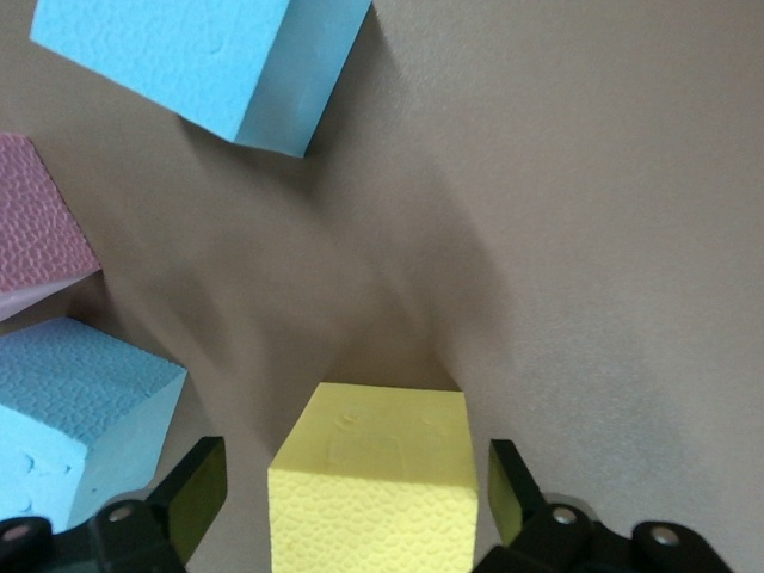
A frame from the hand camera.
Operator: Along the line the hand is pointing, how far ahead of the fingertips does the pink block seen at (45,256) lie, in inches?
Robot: approximately 0.4 inches
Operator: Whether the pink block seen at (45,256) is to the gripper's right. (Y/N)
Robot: N
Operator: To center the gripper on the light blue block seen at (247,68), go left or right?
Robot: left
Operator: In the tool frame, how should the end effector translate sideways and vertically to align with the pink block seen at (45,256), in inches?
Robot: left 4.5 inches; up 2.9 inches
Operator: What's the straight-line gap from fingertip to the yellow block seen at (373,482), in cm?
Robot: approximately 3.6 centimeters
